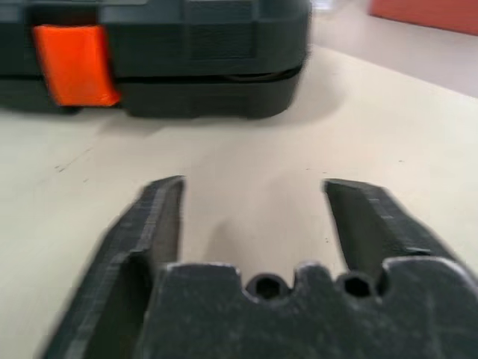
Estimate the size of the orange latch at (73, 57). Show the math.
Real size ≈ 3.9 cm
Opposite edges: (67, 27), (85, 105)
Size in pixels = √((85 − 67)² + (105 − 27)²) = 80 px
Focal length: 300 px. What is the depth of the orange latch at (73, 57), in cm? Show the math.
Distance = focal length × real size / size in pixels = 300 × 3.9 / 80 = 14.6 cm
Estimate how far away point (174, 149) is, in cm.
15.7
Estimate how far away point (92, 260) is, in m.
0.062
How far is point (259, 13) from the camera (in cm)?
13.2
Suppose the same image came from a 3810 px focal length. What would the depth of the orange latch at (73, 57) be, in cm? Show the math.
Distance = focal length × real size / size in pixels = 3810 × 3.9 / 80 = 185.7 cm
